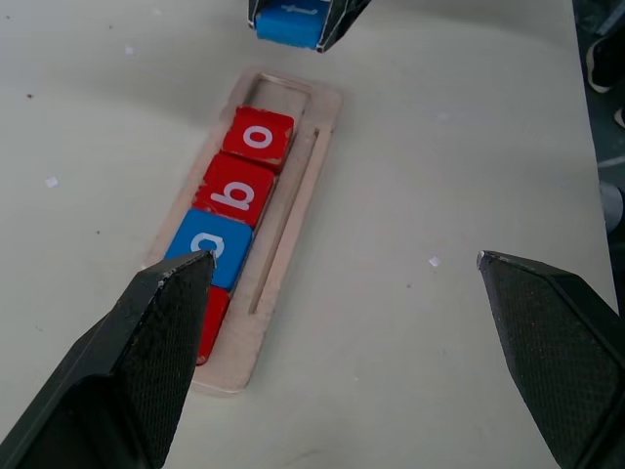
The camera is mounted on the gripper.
Report the point-to-point distance between pixel 199,205 and the blue square tile at pixel 292,22.
A. 9 centimeters
B. 6 centimeters
=> A
distance camera the blue square tile at pixel 292,22
A. 17 centimeters
B. 31 centimeters
=> A
Could you estimate how far pixel 325,283 is from the camera?
A. 18 centimeters
B. 28 centimeters
C. 70 centimeters
D. 44 centimeters
=> A
What distance is pixel 391,393 from the camera at?
A. 26 centimeters
B. 16 centimeters
=> B
What's the depth to pixel 70,234?
A. 9 centimeters
B. 12 centimeters
C. 17 centimeters
=> C
